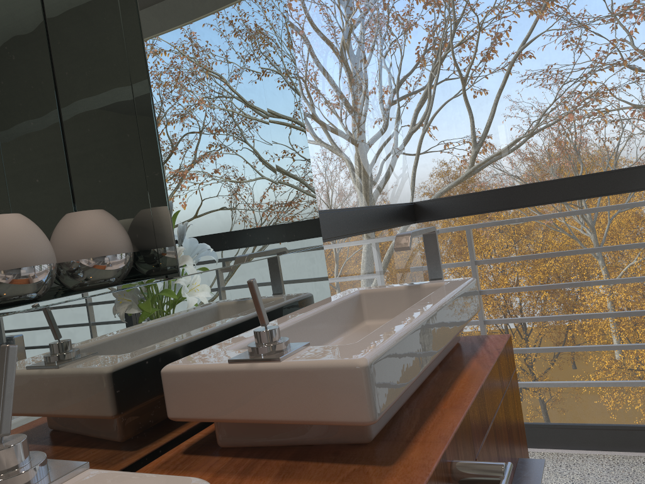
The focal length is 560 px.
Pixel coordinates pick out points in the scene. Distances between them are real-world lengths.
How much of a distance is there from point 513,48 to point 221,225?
3.95m

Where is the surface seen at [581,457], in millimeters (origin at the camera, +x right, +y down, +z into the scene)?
(1002, 858, 2165)

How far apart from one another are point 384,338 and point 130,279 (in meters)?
0.51

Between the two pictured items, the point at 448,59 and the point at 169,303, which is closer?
the point at 169,303

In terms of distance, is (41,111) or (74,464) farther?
(41,111)

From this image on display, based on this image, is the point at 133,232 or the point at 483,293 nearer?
the point at 133,232

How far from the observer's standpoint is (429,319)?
979 mm

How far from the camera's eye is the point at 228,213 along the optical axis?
1147mm

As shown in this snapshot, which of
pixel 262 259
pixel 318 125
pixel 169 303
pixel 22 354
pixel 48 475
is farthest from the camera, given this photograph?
pixel 318 125

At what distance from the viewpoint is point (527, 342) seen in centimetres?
5279

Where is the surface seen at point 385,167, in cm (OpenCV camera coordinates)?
(48, -53, 428)

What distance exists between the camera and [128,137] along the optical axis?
1021 millimetres

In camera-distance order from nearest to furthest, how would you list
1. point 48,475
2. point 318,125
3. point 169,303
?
point 48,475
point 169,303
point 318,125

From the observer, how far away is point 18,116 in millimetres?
1012

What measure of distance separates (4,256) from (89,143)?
364mm

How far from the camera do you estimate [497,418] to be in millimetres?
1096

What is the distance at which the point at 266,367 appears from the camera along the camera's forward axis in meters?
0.78

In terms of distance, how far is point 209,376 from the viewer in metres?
0.82

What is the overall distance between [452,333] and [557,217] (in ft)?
17.5

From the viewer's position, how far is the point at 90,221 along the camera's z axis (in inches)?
36.2

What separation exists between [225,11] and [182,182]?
45 centimetres

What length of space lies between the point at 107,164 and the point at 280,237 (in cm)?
43

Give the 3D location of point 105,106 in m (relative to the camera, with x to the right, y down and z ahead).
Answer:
(-0.40, -0.24, 1.04)
